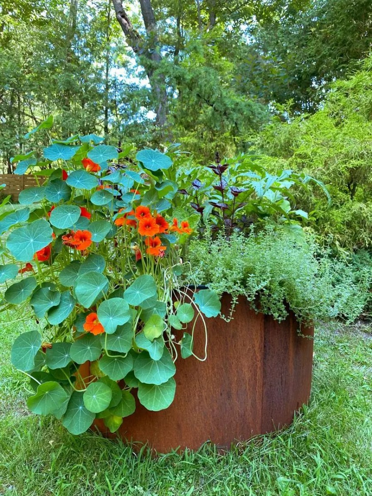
Question: What's the span of the green leaf with radial veins seen at <29, 239> along its longest direction?
Answer: Roughly 0.15 metres

Question: i need the depth for the green leaf with radial veins seen at <29, 239>
Answer: Roughly 1.35 metres

Question: Could you tell me how far apart the green leaf with radial veins seen at <29, 239> and the round corten steel planter seen at <230, 384> really are?
Answer: Roughly 0.80 metres

